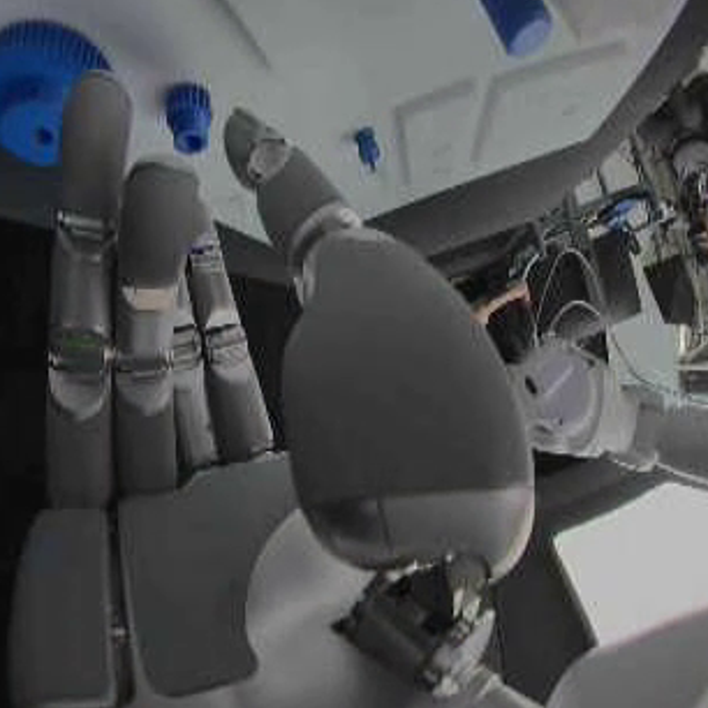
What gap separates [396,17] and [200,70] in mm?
85

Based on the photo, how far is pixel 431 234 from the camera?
1.695 feet

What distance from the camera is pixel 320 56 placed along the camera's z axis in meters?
0.107

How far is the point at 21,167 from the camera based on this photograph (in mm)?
93

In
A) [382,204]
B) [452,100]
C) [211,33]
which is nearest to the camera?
[211,33]

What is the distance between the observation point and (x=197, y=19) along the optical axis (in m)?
0.073

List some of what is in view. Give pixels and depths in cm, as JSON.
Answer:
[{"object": "blue gear", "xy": [31, 91], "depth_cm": 4.7}]

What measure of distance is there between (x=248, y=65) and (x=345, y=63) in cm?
4.5

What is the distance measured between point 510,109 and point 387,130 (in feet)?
0.308

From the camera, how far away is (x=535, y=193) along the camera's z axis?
0.454 metres

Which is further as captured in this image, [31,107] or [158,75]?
[158,75]

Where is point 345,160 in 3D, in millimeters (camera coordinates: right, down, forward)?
(-2, -109, 206)

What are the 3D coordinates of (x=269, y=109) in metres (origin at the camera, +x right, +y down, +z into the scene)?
(-0.040, -0.099, 0.134)

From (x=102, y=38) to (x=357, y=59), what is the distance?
0.109 meters

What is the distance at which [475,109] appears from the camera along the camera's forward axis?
0.175 metres

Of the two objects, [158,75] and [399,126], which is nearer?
[158,75]

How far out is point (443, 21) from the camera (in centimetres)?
10.4

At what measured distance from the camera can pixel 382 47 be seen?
113 millimetres
